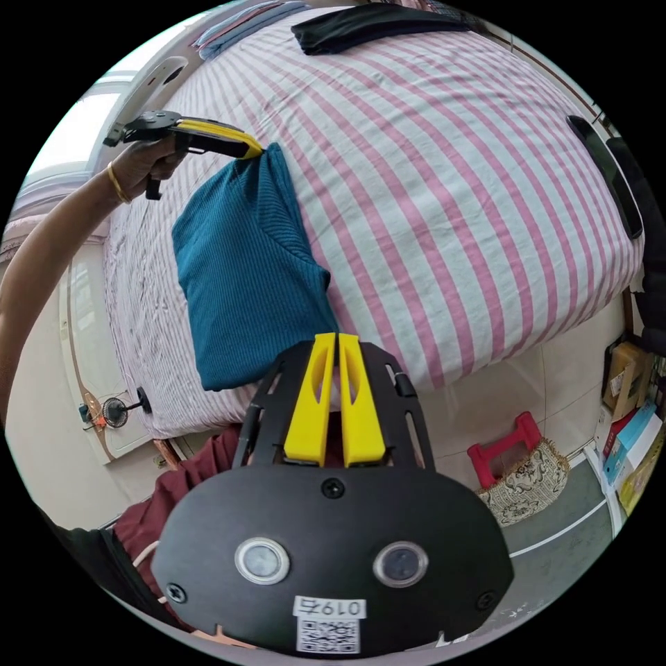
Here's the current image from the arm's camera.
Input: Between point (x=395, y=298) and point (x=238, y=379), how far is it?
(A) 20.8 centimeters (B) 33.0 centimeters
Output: (A) 20.8 centimeters
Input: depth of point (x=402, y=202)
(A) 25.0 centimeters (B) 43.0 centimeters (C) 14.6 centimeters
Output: (C) 14.6 centimeters
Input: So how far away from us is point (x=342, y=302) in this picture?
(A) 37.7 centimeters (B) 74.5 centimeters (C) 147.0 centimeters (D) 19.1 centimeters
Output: (D) 19.1 centimeters
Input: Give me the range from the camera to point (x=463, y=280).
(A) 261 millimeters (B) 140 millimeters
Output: (B) 140 millimeters
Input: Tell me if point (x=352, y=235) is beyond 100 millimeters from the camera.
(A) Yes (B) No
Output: (A) Yes
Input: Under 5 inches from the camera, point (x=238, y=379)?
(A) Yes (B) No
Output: (B) No
